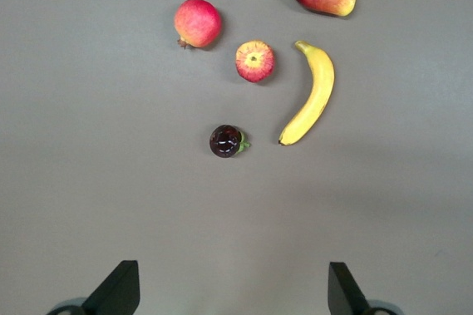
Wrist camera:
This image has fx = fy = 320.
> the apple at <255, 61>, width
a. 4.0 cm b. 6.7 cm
b
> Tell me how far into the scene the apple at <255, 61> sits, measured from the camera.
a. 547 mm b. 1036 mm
a
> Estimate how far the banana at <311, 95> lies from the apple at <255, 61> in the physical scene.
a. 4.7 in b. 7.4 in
a
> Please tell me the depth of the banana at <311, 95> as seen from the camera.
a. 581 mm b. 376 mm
a
